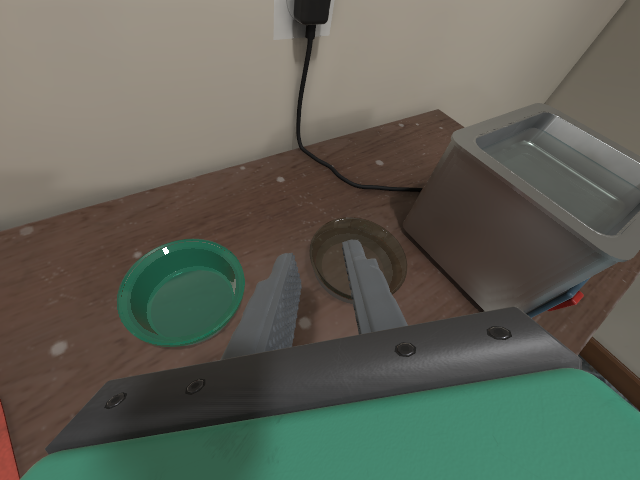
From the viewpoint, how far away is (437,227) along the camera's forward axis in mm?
314

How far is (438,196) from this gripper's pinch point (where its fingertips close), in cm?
17.8

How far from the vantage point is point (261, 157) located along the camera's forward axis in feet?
1.427

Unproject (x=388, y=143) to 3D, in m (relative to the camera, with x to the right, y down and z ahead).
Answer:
(0.117, -0.164, 0.484)

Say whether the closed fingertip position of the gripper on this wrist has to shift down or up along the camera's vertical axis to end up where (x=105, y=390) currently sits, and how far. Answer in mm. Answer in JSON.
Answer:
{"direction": "down", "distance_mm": 24}

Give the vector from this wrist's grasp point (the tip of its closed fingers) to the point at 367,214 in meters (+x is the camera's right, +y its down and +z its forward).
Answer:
(0.062, -0.049, 0.191)

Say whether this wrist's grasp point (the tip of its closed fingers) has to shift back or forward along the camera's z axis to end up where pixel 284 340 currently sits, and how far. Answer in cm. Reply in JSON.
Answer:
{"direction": "back", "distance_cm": 6.5}

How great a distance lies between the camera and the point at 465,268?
30.4 centimetres

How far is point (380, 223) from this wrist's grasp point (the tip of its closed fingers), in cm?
20.4

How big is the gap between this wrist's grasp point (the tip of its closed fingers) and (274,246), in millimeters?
149

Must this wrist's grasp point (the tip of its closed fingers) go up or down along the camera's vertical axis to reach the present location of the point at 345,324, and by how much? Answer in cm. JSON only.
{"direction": "down", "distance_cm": 6.8}

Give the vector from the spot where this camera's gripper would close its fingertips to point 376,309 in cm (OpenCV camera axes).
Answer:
(1.9, 0.9, -8.5)

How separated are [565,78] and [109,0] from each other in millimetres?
1225

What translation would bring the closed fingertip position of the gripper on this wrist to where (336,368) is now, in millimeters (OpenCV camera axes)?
(3, 13, -121)

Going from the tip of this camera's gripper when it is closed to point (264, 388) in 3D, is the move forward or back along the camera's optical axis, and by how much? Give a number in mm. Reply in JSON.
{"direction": "back", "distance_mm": 122}

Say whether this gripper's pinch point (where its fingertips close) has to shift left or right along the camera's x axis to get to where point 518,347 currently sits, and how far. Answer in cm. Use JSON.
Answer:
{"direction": "right", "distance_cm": 4.0}

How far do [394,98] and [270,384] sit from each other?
1.811ft

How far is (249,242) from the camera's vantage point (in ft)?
1.057

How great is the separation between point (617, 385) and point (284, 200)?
5.111 ft

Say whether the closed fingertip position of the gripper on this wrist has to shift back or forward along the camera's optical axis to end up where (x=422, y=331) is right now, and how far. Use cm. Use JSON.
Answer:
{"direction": "back", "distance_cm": 11.6}
